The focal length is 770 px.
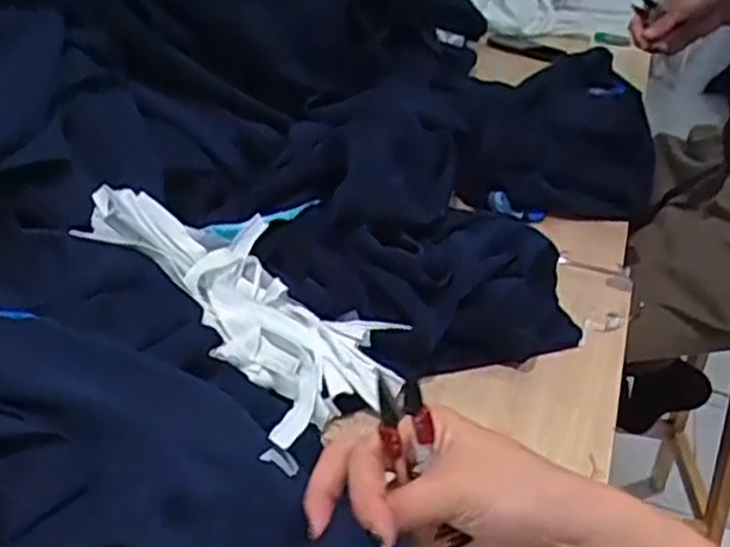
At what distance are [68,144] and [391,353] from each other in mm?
295

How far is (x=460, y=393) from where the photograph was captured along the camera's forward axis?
639 millimetres

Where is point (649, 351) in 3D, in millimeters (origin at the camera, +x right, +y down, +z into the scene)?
(374, 102, 1015)

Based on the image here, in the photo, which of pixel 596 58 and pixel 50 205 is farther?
pixel 596 58

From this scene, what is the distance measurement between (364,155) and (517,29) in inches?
29.04

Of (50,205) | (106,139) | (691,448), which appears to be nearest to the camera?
(50,205)

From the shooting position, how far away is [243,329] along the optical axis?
576 millimetres

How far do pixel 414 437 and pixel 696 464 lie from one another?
134.9 cm

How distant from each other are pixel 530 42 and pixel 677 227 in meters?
0.52

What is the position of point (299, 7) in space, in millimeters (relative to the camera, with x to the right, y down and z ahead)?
(-68, -275, 801)

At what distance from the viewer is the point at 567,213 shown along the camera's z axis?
3.039ft

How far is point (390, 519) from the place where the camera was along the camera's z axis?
0.35 meters

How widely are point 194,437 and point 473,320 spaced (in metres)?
0.30

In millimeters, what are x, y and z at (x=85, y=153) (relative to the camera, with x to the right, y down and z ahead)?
(-213, -91, 589)

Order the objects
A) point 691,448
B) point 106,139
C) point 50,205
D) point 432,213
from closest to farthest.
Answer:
point 50,205 < point 106,139 < point 432,213 < point 691,448

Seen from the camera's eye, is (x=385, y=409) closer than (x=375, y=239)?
Yes

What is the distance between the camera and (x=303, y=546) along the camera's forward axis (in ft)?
1.16

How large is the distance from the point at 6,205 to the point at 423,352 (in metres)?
0.33

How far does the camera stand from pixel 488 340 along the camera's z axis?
657mm

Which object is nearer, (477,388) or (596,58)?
(477,388)

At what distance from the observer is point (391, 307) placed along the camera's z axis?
2.021 feet

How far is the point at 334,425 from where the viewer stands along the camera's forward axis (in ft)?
1.90

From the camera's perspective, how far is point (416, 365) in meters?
0.63
